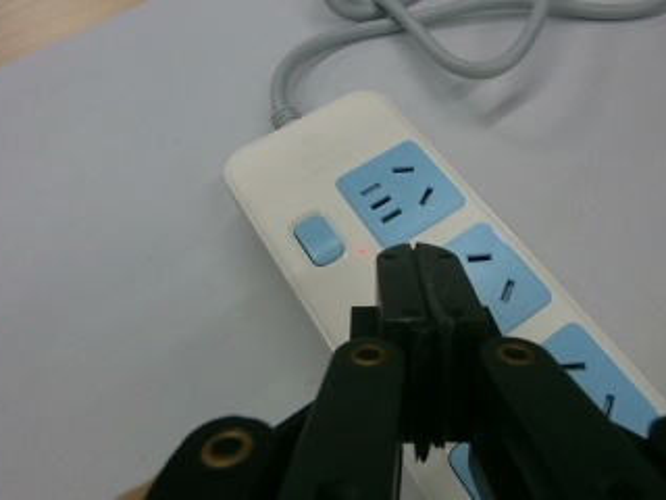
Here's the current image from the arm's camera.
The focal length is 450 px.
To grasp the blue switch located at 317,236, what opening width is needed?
about 1.1 cm
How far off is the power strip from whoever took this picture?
about 15.9 cm
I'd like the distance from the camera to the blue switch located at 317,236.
about 15.1 cm
